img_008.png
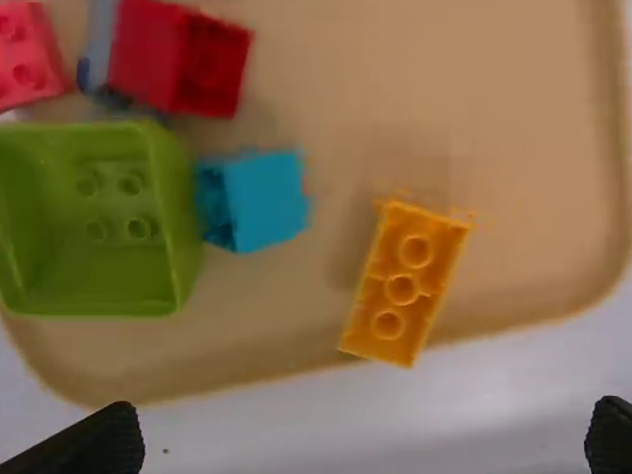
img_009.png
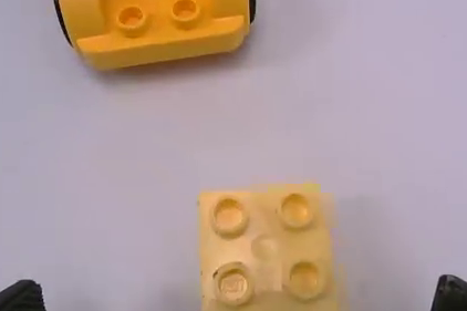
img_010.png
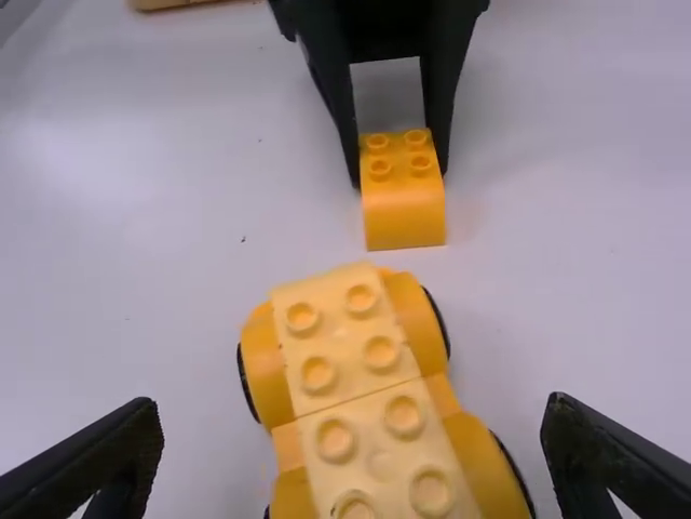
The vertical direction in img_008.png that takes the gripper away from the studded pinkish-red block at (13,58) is down.
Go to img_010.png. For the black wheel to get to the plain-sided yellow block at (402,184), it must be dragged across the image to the right.
